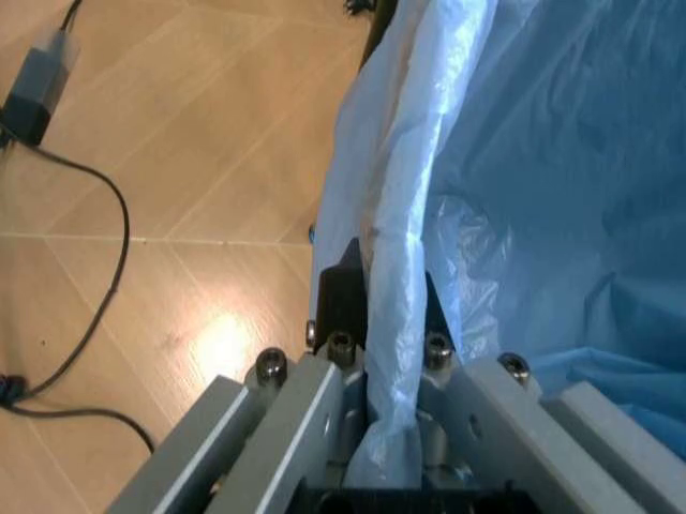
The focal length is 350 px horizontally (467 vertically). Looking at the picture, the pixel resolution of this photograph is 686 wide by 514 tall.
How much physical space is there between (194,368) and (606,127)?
1.926 ft

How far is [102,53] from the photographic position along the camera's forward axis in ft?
2.215

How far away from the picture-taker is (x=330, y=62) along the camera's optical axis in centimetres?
76.6

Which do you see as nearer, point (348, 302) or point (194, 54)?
point (348, 302)

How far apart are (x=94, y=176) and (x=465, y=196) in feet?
2.165

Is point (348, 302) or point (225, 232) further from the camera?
point (225, 232)

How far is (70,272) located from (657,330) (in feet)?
2.441

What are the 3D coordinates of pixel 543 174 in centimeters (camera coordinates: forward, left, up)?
(21.6, -12.5, 3.9)

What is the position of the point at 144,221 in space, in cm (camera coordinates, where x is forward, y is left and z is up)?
(61.9, 35.8, 4.8)

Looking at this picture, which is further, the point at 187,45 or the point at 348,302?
the point at 187,45

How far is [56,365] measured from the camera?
54.4 cm

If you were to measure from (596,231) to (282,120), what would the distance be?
1.989 feet

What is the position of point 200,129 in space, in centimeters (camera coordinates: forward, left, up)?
(67.8, 27.9, 18.7)

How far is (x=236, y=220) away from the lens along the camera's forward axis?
2.136 ft

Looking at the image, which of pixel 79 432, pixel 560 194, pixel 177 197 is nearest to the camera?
pixel 560 194

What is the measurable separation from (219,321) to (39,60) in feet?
1.590

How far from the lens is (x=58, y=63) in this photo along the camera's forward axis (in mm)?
634

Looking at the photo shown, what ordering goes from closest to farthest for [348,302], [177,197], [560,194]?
[348,302], [560,194], [177,197]

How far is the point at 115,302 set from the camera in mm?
580

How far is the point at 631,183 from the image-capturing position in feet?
0.652

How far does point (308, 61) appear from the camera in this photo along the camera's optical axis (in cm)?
75.6

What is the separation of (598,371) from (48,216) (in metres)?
0.772

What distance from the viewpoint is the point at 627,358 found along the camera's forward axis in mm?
211
